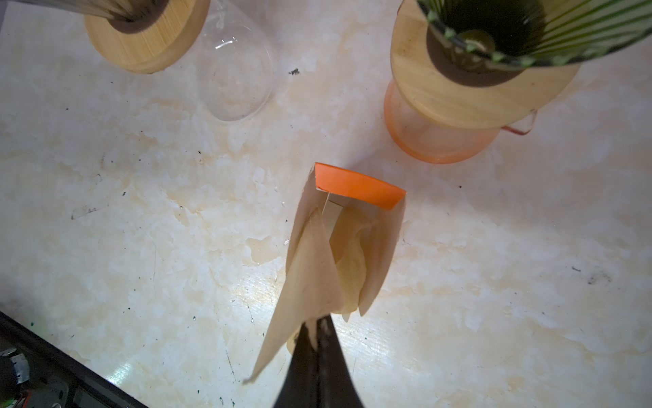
How far is the surface at (502, 155) from me, looking through this camera?
[1] 4.5 cm [2] 21.2 cm [3] 9.7 cm
Answer:
[2]
Is the surface at (548, 292) farther from the camera than the surface at (86, 391), or is it the other way around?
[1] the surface at (548, 292) [2] the surface at (86, 391)
Answer:
[2]
How far do you reckon the surface at (502, 155) is from the surface at (86, 391)?
[1] 55.5 cm [2] 215.6 cm [3] 109.4 cm
Answer:
[1]
What's the extra depth of the surface at (112, 352) beyond the surface at (543, 224)?
[1] 9.3 cm [2] 17.1 cm [3] 31.3 cm
Answer:
[1]
What's the range from the camera to the surface at (79, 245)?
[1] 68.9 cm [2] 31.7 cm
Answer:
[2]
